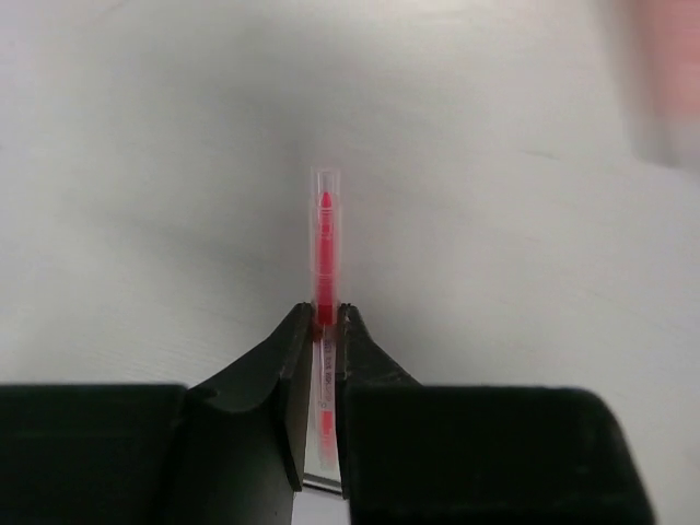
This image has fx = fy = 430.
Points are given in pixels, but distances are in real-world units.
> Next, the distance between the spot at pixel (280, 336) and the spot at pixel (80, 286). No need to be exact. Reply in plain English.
In the real scene, the spot at pixel (280, 336) and the spot at pixel (80, 286) are separated by 11 cm, point to point.
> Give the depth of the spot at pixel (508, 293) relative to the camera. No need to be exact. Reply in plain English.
The distance between the lens and the spot at pixel (508, 293) is 17 cm.
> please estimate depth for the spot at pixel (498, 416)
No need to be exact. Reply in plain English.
The spot at pixel (498, 416) appears at a camera distance of 3 cm.
